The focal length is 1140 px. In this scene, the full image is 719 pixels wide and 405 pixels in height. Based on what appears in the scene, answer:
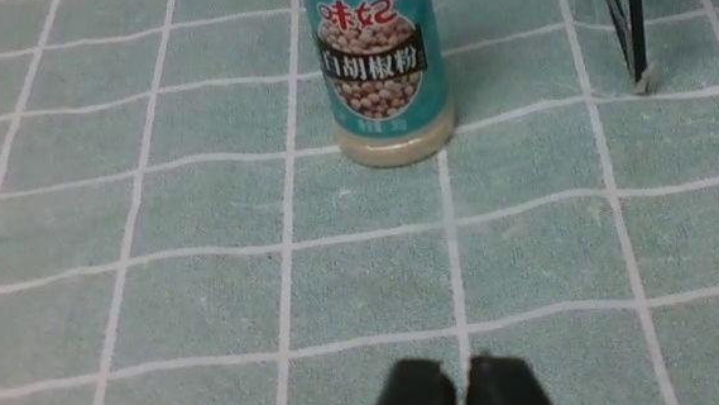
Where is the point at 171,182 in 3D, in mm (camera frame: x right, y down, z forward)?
(-58, -6, 359)

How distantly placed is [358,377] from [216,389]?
37mm

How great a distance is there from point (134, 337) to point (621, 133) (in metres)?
0.153

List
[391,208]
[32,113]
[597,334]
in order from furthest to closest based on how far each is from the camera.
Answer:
[32,113], [391,208], [597,334]

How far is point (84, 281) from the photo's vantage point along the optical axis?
1.095ft

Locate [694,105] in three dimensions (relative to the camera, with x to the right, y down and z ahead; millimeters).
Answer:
(103, -30, 345)

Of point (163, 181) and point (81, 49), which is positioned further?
point (81, 49)

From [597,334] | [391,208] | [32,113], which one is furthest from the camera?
[32,113]

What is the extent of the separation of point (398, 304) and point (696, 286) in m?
0.079

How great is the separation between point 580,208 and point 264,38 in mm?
142

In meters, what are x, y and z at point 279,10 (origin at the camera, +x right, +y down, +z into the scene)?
(-0.029, -0.070, 0.419)

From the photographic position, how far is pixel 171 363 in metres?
0.306

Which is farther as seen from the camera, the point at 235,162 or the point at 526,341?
the point at 235,162

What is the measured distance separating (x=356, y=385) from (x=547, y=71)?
0.133 metres

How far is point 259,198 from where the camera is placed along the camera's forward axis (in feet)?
1.139

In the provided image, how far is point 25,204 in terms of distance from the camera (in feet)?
1.191

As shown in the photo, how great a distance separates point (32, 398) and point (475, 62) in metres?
0.173

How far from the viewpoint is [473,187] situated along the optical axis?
1.097 feet

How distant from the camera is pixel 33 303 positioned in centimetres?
33.1

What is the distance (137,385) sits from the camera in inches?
11.92

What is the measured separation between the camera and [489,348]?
0.957 feet

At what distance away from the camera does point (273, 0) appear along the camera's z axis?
42.3 cm

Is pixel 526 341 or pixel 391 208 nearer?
pixel 526 341
